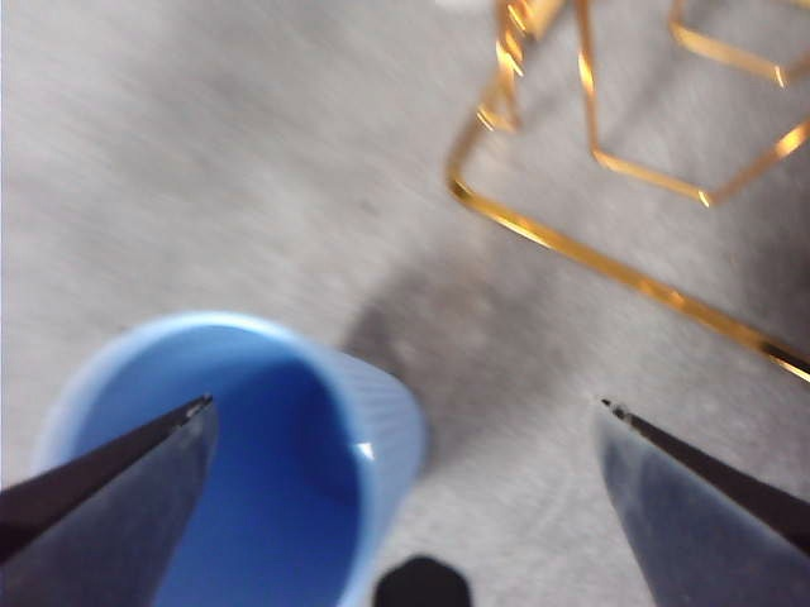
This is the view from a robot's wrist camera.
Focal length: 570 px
Determine the lateral and vertical displacement of the end effector required to align it with the pale blue ribbed plastic cup at (322, 445) in the gripper frame.
[1] left 36 millimeters and down 61 millimeters
[2] right 36 millimeters and down 61 millimeters
[3] left 36 millimeters and up 61 millimeters
[4] right 36 millimeters and up 61 millimeters
-> 1
How far in the gripper's pointing direction does the pale blue ribbed plastic cup at (322, 445) lie beyond the fingertips?
[1] 289 millimeters
[2] 37 millimeters
[3] 73 millimeters
[4] 145 millimeters
-> 3
